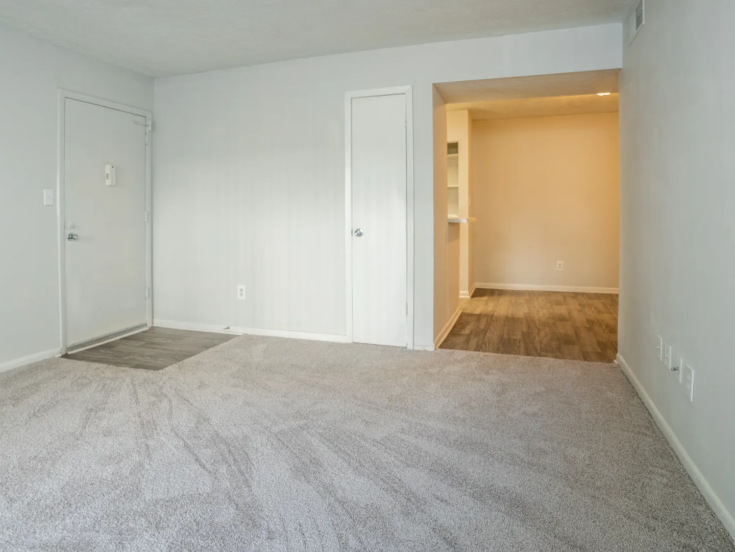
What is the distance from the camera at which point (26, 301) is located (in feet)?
11.9

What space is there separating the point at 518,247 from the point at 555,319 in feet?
7.94

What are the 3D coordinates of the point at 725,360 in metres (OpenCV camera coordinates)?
(1.17, 0.28, 1.81)

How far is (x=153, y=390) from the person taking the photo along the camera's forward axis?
10.2 feet

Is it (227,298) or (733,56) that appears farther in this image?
(227,298)

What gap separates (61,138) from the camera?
382 cm

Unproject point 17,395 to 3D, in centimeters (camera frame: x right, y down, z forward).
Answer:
(-205, 70, 300)

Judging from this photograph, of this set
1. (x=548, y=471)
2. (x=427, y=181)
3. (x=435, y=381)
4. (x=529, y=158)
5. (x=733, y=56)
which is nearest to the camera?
(x=733, y=56)

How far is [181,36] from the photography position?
12.0 feet

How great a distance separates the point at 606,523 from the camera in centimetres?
179

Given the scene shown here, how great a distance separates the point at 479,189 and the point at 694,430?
5.97 metres

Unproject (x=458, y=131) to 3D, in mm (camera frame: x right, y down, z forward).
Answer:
(1137, -1826, 6795)

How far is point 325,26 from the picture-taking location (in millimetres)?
3564

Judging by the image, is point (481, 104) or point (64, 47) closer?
point (64, 47)

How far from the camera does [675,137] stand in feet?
7.87

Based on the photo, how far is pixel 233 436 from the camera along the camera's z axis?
2.46 m

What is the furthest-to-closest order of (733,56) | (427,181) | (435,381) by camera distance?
(427,181) → (435,381) → (733,56)

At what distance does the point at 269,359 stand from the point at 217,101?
7.75ft

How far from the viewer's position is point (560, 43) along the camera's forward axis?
375 cm

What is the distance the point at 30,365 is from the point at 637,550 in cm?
373

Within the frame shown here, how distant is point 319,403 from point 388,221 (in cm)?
174

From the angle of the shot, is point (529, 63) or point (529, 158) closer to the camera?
point (529, 63)

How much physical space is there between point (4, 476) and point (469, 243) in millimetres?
5949
